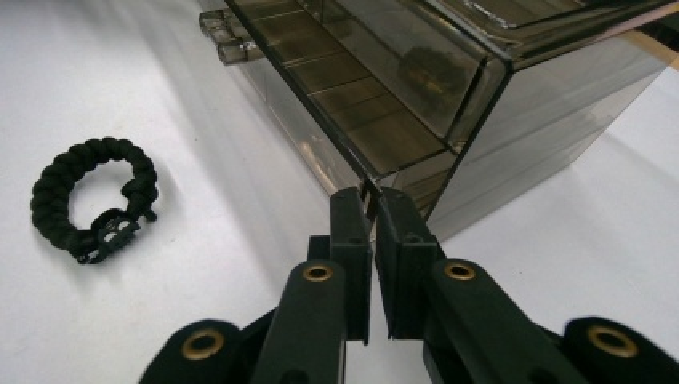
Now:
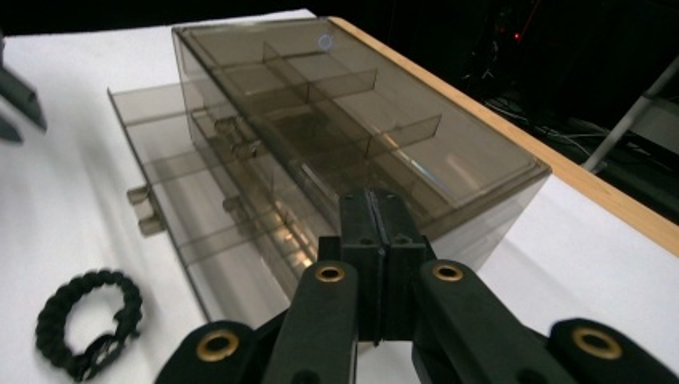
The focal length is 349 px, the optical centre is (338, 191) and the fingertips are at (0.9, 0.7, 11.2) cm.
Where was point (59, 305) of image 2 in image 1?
[58, 178]
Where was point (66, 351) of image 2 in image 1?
[68, 228]
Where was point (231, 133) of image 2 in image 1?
out of view
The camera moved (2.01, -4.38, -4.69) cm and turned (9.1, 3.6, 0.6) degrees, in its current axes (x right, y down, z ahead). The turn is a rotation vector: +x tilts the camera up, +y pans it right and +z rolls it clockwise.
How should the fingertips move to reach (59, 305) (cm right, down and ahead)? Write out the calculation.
Same point in image 1: (58, 178)
Lens distortion: small
Without the rotation = (58, 178) rotated by (-9.1, -3.6, -0.6) degrees = (18, 238)
Disparity in y = 238 - 305 = -67 px
Pixels from centre = 238 - 191 = 47 px
Depth = (focal length * move down - pixels from centre * move ahead) / disparity = (349 * (-4.38) - 47 * (-4.69)) / (-67) = (-1528.62 - (-220.43)) / (-67) = -1308.19 / (-67) = 19.5 cm
Right of the camera ≈ -15.7 cm
Down from the camera ≈ 6.5 cm
Offset = (right, down, depth) - fingertips = (-15.7, 6.5, 19.5) - (0.9, 0.7, 11.2) = (-16.6, 5.8, 8.3) cm
Between the fingers? no
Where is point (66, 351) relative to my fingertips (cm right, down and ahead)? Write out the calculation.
Same point in image 1: (68, 228)
Lens distortion: small
Without the rotation = (68, 228) rotated by (-9.1, -3.6, -0.6) degrees = (22, 292)
Disparity in y = 292 - 351 = -59 px
Pixels from centre = 292 - 191 = 101 px
Depth = (focal length * move down - pixels from centre * move ahead) / disparity = (349 * (-4.38) - 101 * (-4.69)) / (-59) = (-1528.62 - (-473.69)) / (-59) = -1054.93 / (-59) = 17.9 cm
Right of the camera ≈ -14.1 cm
Down from the camera ≈ 8.3 cm
Offset = (right, down, depth) - fingertips = (-14.1, 8.3, 17.9) - (0.9, 0.7, 11.2) = (-15.0, 7.6, 6.7) cm
Between the fingers? no
